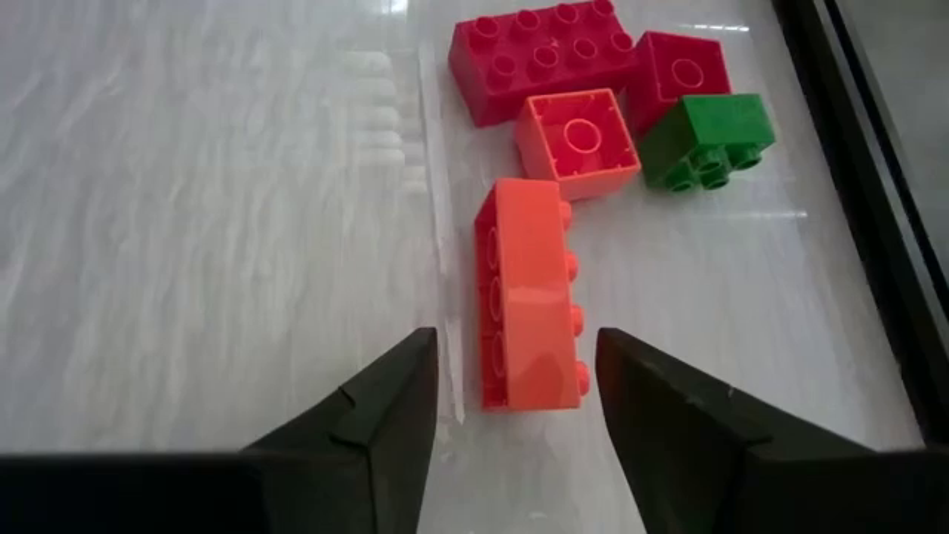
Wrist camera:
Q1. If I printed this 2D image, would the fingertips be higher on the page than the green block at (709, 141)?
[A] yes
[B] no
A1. [B]

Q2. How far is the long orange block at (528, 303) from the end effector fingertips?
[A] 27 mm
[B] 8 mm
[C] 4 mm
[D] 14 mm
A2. [A]

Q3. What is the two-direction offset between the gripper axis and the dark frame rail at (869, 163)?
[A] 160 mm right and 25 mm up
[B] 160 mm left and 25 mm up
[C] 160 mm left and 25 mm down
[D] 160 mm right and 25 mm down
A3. [A]

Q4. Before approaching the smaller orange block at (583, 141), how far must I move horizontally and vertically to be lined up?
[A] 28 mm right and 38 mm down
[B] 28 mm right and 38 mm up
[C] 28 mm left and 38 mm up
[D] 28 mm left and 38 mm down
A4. [B]

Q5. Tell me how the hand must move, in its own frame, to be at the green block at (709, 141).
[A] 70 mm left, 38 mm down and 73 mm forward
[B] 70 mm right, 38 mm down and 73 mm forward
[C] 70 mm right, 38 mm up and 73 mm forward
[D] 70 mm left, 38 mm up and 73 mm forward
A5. [C]

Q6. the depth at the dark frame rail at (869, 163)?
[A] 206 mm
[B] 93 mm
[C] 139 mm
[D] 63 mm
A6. [A]

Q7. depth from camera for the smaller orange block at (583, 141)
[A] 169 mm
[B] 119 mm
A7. [A]

